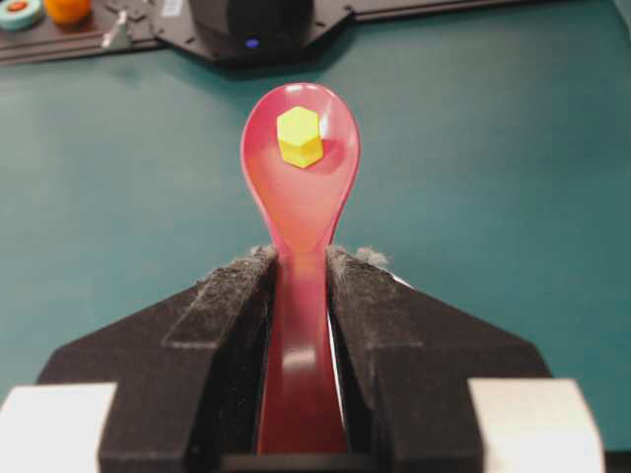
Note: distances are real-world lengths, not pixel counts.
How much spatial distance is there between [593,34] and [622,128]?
0.517ft

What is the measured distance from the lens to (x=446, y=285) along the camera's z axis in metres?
0.447

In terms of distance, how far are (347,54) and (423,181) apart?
0.209 meters

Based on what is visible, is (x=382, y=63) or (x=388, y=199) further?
(x=382, y=63)

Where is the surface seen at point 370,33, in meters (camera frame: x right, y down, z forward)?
(0.063, -0.229, 0.688)

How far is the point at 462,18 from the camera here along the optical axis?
69.6 centimetres

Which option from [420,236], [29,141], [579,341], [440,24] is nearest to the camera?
[579,341]

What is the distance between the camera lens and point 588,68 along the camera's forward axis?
2.019 feet

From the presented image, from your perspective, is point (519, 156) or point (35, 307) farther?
point (519, 156)

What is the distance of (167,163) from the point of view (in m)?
0.556

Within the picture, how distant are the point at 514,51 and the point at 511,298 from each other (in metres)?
0.319

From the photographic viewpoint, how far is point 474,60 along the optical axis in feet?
2.093

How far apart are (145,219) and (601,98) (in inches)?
16.46

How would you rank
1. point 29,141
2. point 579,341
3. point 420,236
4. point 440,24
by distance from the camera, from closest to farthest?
point 579,341, point 420,236, point 29,141, point 440,24

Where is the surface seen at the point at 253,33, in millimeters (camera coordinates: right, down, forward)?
(-60, -221, 666)

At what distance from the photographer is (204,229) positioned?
497 millimetres

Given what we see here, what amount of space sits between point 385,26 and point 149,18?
0.269 m

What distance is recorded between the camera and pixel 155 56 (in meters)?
0.683

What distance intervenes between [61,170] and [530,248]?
0.393 meters

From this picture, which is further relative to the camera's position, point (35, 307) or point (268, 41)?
point (268, 41)

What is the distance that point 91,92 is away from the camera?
0.643 m

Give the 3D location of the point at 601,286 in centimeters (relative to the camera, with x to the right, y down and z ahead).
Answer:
(19.9, 2.8, 43.8)

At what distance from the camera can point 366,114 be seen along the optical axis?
1.926 feet
